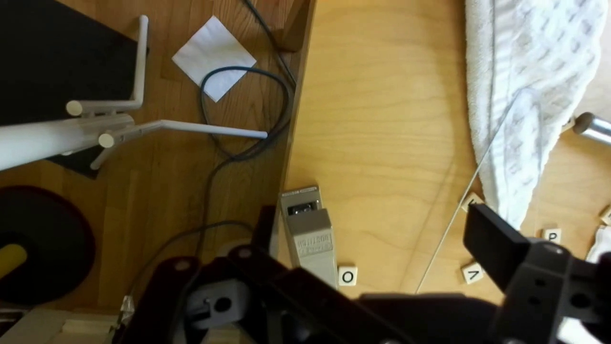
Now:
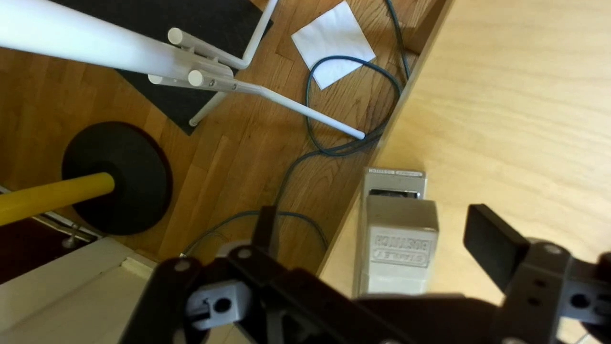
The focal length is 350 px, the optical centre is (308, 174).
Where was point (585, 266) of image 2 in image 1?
on the gripper
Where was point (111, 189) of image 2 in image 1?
[24, 259]
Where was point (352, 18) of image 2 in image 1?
[225, 30]
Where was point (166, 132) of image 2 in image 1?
[68, 182]
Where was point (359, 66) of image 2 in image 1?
[244, 73]
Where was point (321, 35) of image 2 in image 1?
[201, 51]
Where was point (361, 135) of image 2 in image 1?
[264, 135]
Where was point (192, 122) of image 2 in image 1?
[93, 166]
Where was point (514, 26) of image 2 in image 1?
[344, 81]
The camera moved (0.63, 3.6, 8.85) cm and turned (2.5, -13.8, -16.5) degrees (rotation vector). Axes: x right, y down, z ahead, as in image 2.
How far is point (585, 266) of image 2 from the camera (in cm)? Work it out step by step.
Same point in image 1: it moves with the camera, so can't triangulate
Estimated depth: about 11.4 cm
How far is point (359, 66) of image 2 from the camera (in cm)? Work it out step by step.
Same point in image 1: (244, 73)
Lens distortion: small
Corrected for the turn = (244, 73) rotated by (-2.5, 13.8, 16.5) degrees = (357, 88)
Shift in y = 88 - 66 = 22 px
Pixels from centre = 88 - 174 = -86 px
Depth = (focal length * move down - pixels from centre * move ahead) / shift = (350 * 3.6 - (-86) * 8.85) / 22 = (1260 - (-761.1)) / 22 = 2021.1 / 22 = 91.9 cm
